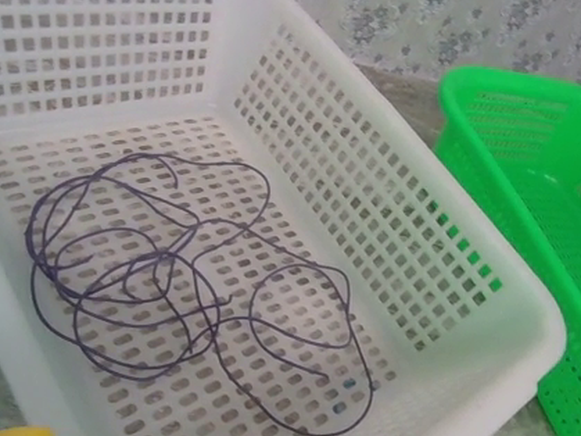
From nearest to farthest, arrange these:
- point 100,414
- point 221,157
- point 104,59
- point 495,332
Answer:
point 100,414
point 495,332
point 104,59
point 221,157

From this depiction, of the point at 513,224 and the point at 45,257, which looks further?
the point at 513,224

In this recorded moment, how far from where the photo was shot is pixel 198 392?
0.301 m

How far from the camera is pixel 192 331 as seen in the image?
0.323 m

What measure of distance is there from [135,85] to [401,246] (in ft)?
0.736

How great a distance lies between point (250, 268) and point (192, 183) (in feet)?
0.257

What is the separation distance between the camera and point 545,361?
10.64 inches

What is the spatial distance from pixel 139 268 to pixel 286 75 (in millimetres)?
181

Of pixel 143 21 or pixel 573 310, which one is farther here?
pixel 143 21

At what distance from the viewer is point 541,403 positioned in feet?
1.238

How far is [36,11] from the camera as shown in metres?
0.339

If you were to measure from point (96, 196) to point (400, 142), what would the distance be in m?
0.200

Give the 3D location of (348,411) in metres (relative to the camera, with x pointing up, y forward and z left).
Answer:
(-0.118, 0.323, -0.035)

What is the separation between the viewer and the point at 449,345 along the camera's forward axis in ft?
1.106

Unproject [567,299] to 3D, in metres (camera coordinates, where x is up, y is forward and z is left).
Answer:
(-0.051, 0.327, -0.174)

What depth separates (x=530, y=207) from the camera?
1.752ft

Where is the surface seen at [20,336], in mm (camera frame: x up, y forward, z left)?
(-41, 190, 93)

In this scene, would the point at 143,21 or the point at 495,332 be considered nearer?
the point at 495,332

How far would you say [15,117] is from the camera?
0.367 meters

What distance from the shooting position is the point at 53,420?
0.578ft

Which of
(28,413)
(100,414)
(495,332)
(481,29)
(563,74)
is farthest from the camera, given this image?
(563,74)

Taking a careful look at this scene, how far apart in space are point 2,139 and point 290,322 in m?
0.219

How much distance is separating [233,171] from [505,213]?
0.666 feet
